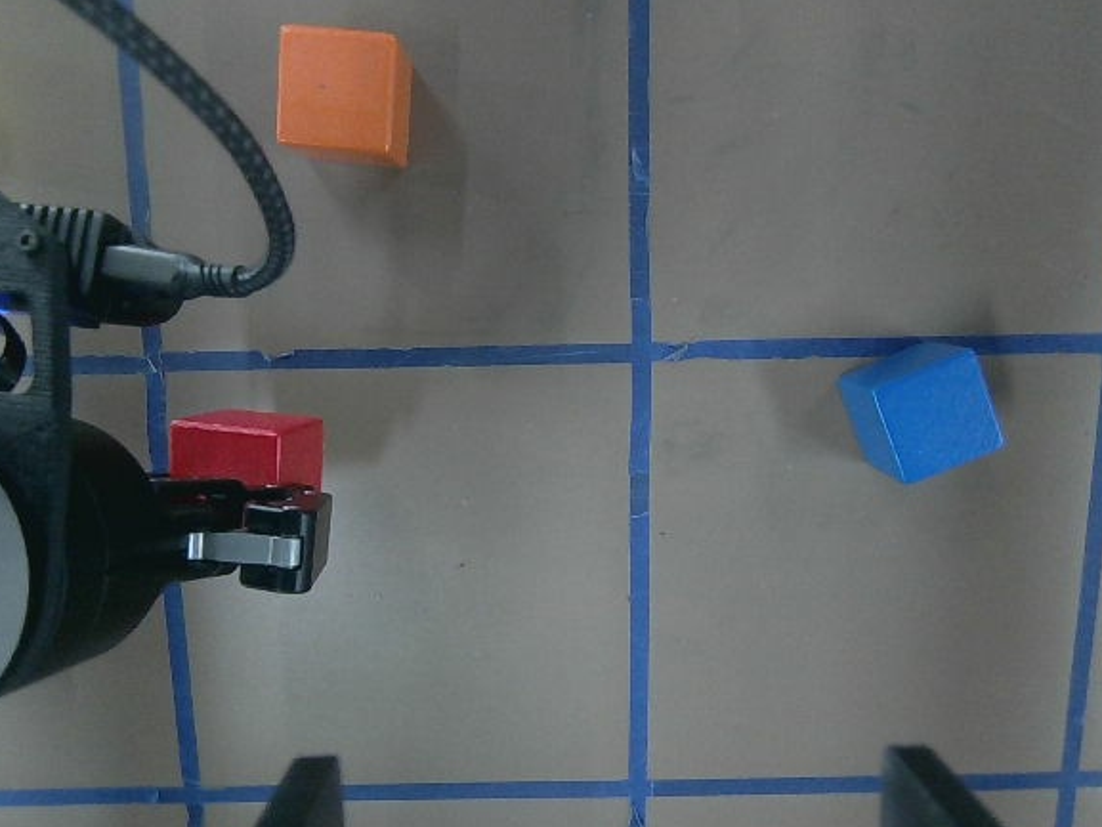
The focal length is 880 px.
Camera's view: is rightward or leftward the way to push the red block located at (258, 449) so it ends up touching the blue block located at (921, 407)? rightward
Were the red block located at (258, 449) swapped with the blue block located at (921, 407), would the red block located at (258, 449) move toward the right side of the frame? yes
